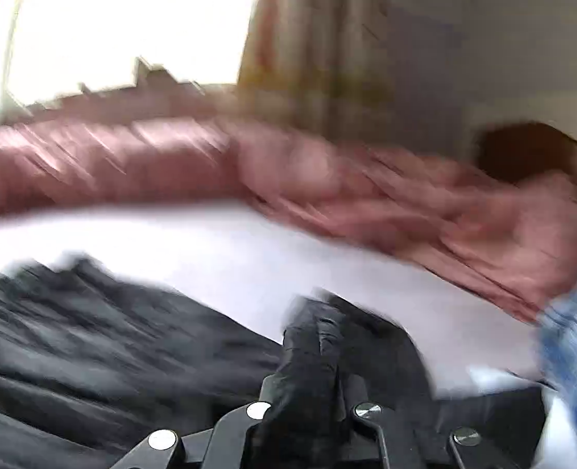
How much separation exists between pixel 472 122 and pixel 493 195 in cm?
84.3

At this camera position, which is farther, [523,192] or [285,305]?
[523,192]

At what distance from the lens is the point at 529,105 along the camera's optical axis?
84.5cm

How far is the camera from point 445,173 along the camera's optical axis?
0.66 m

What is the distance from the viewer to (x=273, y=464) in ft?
0.21

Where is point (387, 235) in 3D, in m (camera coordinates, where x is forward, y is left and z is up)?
(0.576, -0.185, 0.000)

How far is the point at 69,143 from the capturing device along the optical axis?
79.4cm

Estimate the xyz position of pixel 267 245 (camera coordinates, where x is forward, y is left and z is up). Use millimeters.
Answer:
(592, 39, -19)

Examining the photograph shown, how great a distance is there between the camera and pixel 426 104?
115.7cm

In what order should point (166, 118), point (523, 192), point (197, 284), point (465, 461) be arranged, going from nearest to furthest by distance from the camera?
point (465, 461) < point (197, 284) < point (523, 192) < point (166, 118)

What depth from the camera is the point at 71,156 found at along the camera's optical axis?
0.76m

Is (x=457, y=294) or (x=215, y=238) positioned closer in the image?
(x=457, y=294)

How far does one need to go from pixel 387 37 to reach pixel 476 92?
47.1 cm

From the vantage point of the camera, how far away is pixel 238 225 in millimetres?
692

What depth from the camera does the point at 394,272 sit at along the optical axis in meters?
0.50

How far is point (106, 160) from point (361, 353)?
2.863 feet

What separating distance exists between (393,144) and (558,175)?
0.73m

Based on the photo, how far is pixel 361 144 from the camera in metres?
1.05

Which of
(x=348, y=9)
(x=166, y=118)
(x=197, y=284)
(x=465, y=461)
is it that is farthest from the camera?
(x=166, y=118)

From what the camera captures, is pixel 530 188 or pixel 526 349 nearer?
pixel 526 349

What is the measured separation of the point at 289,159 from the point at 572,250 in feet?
2.13

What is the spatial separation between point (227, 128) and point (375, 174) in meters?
0.60

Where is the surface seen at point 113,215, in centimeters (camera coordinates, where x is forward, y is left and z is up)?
(73.2, 45.0, 5.9)
